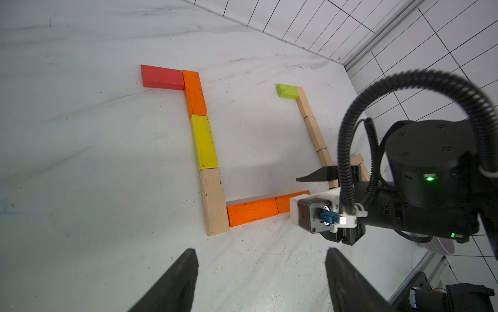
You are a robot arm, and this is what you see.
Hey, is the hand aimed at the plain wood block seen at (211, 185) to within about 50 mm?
no

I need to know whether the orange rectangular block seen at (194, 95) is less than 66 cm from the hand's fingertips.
yes

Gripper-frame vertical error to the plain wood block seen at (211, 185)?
6.5 cm down

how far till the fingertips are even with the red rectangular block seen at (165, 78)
24.3 cm

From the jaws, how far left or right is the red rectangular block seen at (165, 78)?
15.0 cm to the left

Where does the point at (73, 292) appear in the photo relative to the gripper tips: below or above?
below

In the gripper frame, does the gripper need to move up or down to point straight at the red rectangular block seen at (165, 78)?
up

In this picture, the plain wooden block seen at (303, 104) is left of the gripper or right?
right

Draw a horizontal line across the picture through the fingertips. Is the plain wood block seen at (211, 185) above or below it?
above

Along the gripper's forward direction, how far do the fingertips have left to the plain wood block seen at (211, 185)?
15.1 cm

